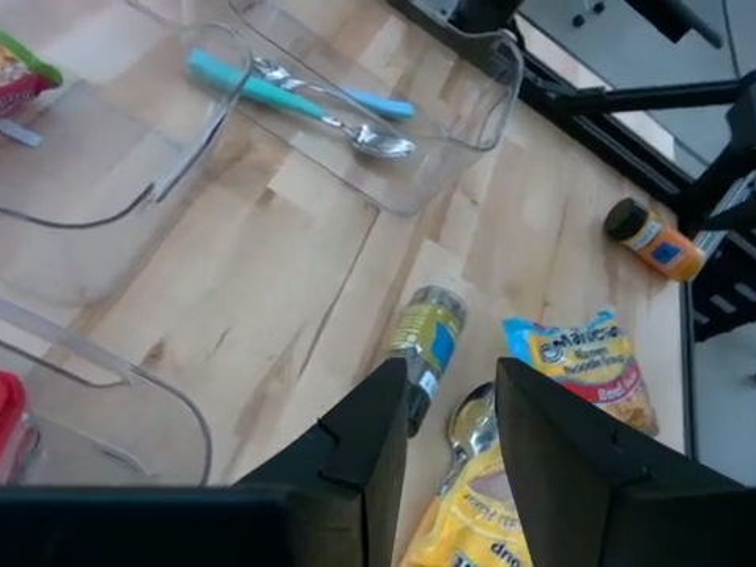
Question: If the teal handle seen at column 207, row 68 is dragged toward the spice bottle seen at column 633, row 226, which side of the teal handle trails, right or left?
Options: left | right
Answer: left

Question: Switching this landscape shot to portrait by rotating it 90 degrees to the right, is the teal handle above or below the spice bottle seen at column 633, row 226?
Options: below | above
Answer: above

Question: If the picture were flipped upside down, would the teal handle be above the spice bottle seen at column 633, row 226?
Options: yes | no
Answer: no

